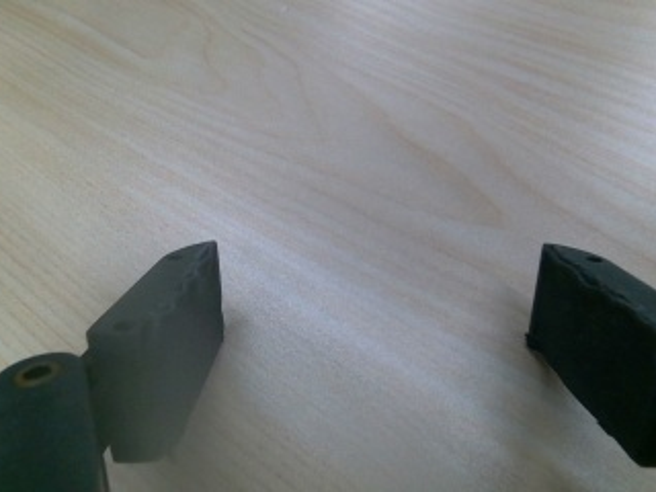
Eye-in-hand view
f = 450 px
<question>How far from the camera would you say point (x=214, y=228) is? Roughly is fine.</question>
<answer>12 cm</answer>
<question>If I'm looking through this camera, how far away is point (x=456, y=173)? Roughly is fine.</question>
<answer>13 cm</answer>
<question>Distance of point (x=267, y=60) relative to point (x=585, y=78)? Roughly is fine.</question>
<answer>11 cm</answer>
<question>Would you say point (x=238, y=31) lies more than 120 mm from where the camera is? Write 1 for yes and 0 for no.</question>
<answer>1</answer>
